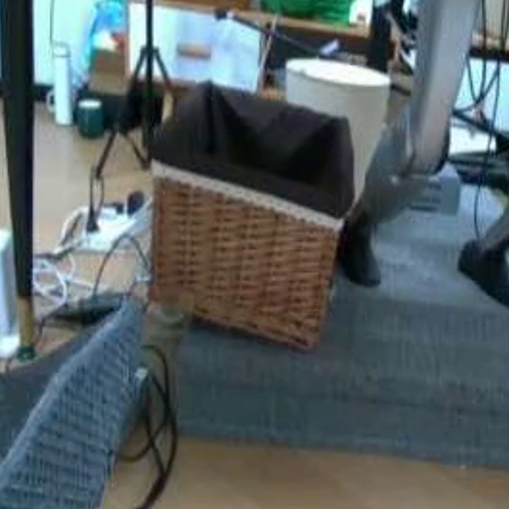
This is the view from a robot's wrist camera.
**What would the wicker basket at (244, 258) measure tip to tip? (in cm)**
Approximately 28.4 cm.

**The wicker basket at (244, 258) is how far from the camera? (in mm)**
Around 990 mm.

